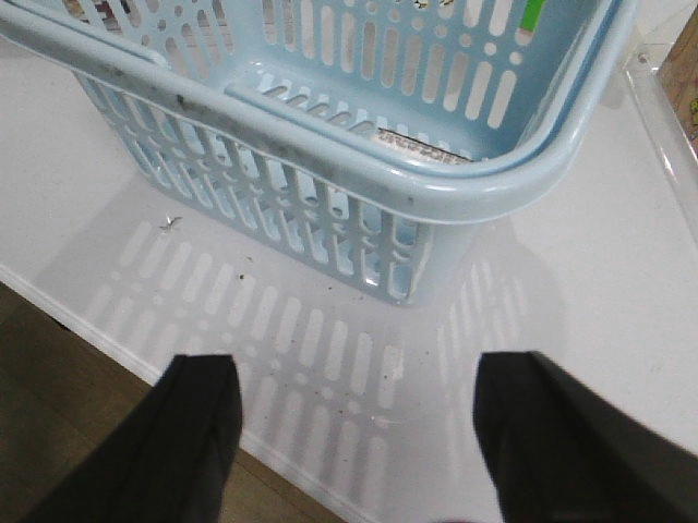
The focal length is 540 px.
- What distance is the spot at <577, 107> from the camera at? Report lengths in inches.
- about 9 in
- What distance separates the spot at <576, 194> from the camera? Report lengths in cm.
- about 43 cm
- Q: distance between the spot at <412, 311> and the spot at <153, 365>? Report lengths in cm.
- about 18 cm
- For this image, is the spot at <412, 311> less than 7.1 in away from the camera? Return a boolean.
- false
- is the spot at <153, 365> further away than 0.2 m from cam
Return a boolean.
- true
